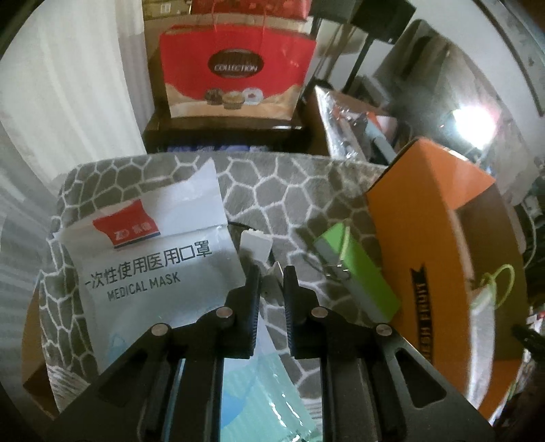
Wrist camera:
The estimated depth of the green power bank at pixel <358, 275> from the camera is 15.2 centimeters.
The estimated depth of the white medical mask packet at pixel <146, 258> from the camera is 12.8 centimeters.
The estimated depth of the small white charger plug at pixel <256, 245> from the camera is 15.4 centimeters.
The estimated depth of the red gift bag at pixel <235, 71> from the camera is 37.7 centimeters.
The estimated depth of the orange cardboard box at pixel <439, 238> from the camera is 11.5 centimeters.
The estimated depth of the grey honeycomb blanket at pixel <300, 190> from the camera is 20.4 centimeters.
